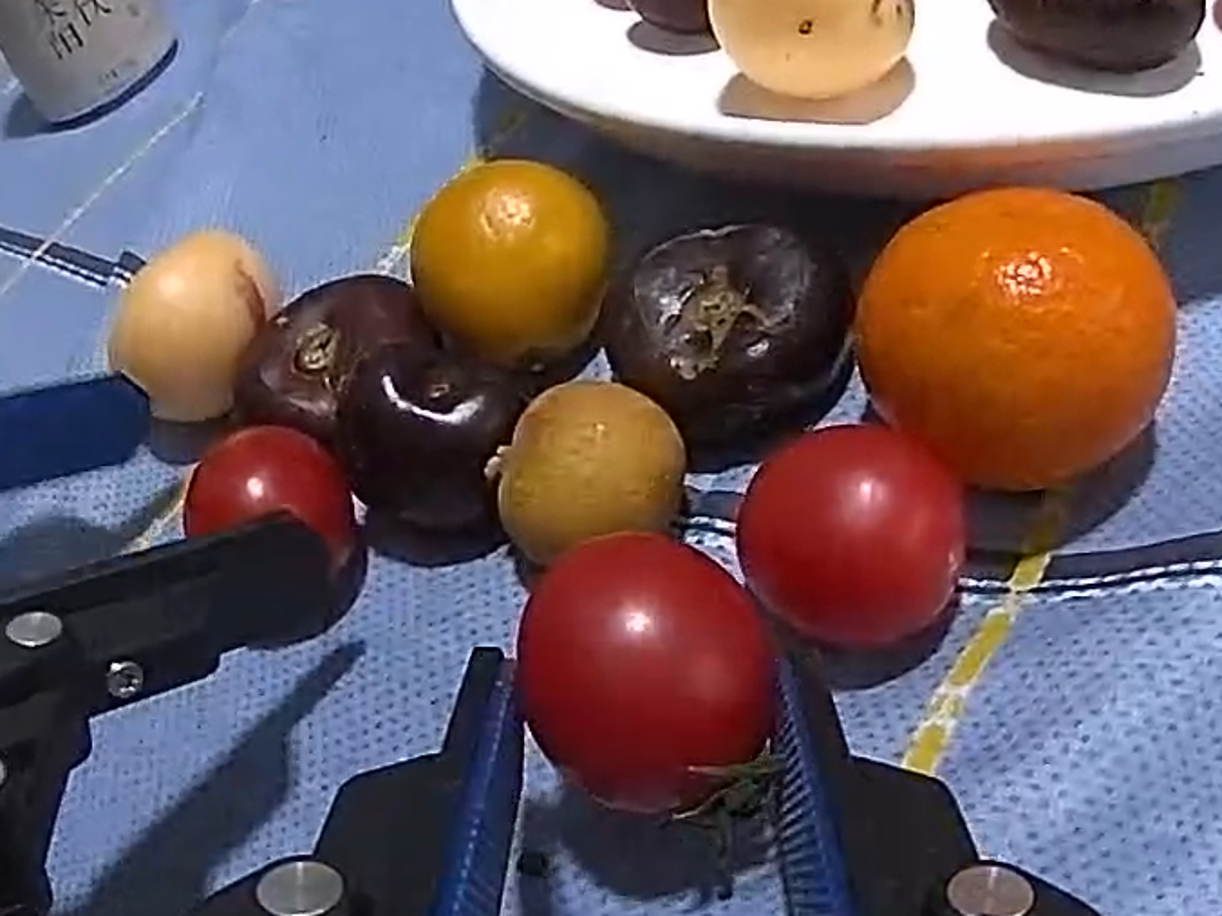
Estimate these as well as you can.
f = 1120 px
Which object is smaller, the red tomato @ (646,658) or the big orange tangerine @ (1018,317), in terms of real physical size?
red tomato
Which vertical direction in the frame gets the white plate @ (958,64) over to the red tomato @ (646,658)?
down
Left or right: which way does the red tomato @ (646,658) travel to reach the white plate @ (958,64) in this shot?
right
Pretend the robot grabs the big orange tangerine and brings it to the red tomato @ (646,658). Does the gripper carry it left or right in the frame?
left
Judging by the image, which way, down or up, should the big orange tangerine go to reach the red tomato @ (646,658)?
down
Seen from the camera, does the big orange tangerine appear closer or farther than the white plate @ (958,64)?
closer
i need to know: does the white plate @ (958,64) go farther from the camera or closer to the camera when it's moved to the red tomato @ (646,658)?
closer
